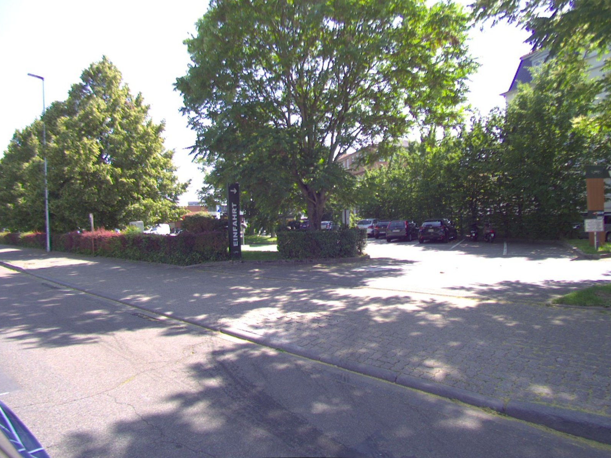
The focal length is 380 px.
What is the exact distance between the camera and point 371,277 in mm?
9983

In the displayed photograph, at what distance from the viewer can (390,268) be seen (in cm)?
1196

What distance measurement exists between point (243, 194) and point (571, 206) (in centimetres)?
1536

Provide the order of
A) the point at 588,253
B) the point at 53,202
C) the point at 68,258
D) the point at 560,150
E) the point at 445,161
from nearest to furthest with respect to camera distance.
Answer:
the point at 588,253 → the point at 68,258 → the point at 560,150 → the point at 53,202 → the point at 445,161

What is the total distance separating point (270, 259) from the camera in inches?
550

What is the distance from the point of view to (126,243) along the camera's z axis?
15.9 m

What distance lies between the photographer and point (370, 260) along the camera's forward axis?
15090 mm

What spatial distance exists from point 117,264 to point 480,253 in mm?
15219

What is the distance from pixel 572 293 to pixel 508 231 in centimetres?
1837

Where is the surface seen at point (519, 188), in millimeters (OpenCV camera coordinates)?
(10784, -1983, 19126)

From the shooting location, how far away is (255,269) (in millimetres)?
11933

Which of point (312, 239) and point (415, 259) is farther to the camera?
point (415, 259)

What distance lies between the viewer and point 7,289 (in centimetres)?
1026

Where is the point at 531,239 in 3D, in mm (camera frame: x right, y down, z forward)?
(12243, 568, 20599)

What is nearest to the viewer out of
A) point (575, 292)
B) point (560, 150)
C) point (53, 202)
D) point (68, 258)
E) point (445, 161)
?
point (575, 292)

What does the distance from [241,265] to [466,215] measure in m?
17.8

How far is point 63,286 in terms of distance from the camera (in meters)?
10.8

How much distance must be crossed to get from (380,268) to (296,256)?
3.17 meters

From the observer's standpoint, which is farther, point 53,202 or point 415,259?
point 53,202

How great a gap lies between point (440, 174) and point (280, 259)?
57.1 ft

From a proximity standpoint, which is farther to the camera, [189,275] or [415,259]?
[415,259]

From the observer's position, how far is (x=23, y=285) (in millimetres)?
11099

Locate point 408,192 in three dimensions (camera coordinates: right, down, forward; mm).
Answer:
(8198, -2782, 30320)
